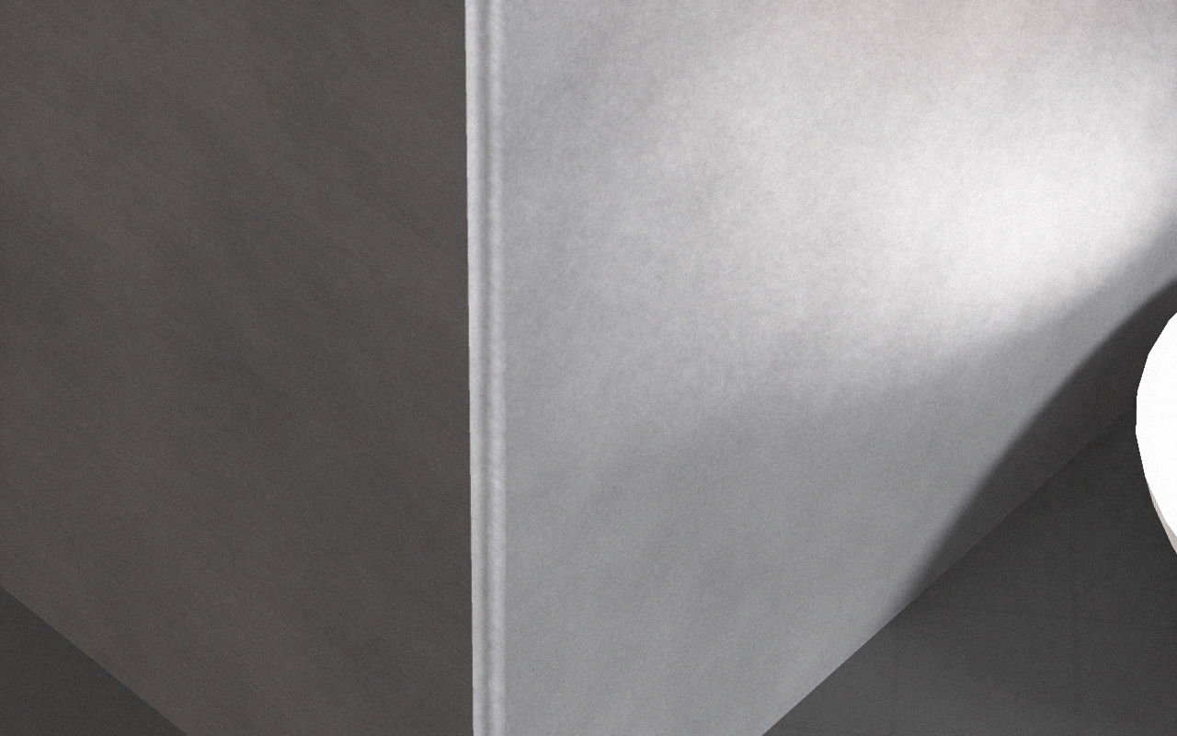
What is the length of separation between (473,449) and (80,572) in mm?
149

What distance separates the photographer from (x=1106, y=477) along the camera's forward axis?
0.606m

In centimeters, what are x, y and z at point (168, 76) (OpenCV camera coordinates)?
(-6.3, -4.4, 42.7)

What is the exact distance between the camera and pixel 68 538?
541mm

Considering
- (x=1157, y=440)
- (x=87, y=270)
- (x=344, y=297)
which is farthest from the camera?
(x=1157, y=440)

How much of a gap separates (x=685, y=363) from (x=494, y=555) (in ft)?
0.144

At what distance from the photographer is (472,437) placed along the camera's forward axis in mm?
421

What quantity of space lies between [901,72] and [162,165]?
11.9 centimetres

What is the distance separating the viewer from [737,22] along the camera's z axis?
1.353 ft

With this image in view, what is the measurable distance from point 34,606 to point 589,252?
0.666 ft

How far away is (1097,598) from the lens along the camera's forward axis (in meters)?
0.580

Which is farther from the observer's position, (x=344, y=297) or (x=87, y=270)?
(x=87, y=270)

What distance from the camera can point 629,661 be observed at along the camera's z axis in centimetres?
49.1

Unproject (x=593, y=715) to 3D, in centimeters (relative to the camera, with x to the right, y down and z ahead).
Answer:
(0.1, 6.0, 49.0)

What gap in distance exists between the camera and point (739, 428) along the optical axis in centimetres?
47.9

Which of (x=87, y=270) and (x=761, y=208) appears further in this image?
(x=87, y=270)

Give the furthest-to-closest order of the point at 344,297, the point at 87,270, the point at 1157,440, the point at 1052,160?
the point at 1157,440, the point at 1052,160, the point at 87,270, the point at 344,297

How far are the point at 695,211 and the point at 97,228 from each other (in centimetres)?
10.4

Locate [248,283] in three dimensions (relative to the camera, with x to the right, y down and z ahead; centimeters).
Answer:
(-5.3, -1.3, 44.2)

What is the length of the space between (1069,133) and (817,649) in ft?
0.365

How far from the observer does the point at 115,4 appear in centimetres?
42.7

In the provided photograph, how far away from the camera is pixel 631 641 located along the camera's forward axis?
0.487m

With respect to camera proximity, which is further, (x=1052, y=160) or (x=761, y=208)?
(x=1052, y=160)
